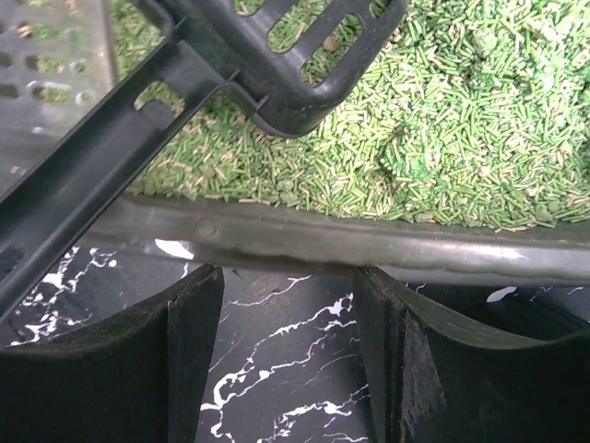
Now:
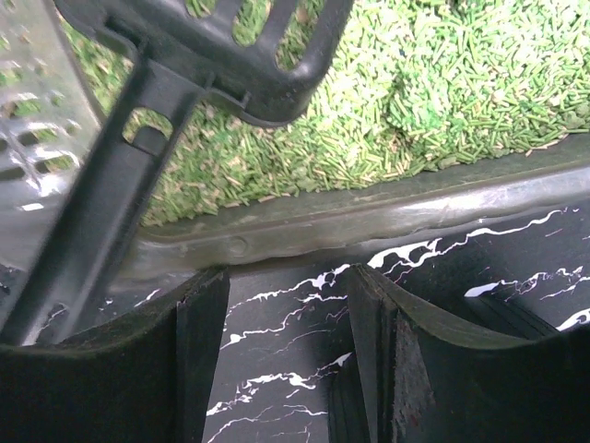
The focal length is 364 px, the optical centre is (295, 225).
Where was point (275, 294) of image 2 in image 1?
[295, 327]
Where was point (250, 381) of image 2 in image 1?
[286, 415]
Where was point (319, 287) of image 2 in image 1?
[337, 314]
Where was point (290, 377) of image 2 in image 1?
[325, 406]
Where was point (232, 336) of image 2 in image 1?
[261, 373]
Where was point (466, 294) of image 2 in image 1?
[489, 300]
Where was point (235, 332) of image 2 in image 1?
[263, 368]
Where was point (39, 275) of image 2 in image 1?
moved
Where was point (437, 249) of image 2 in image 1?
hidden
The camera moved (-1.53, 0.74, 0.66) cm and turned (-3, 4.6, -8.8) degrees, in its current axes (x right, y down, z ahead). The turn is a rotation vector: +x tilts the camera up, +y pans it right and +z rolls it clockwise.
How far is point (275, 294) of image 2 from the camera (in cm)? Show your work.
Same point in image 1: (295, 327)
Lens distortion: small
Without the rotation = (295, 327) rotated by (3, -4.6, 8.8) degrees = (252, 304)
Parallax in x = 252 - 275 = -23 px
Pixels from centre = 252 - 295 = -43 px
Depth = (focal length × move right - pixels from centre × move ahead) / parallax = (364 × (-1.53) - (-43) × 0.66) / (-23) = (-556.92 - (-28.38)) / (-23) = -528.54 / (-23) = 23.0 cm
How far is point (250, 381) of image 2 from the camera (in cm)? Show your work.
Same point in image 1: (286, 415)
Lens distortion: small
Without the rotation = (286, 415) rotated by (3, -4.6, 8.8) degrees = (230, 387)
Parallax in x = 230 - 250 = -20 px
Pixels from centre = 230 - 295 = -65 px
Depth = (focal length × move right - pixels from centre × move ahead) / parallax = (364 × (-1.53) - (-65) × 0.66) / (-20) = (-556.92 - (-42.9)) / (-20) = -514.02 / (-20) = 25.7 cm
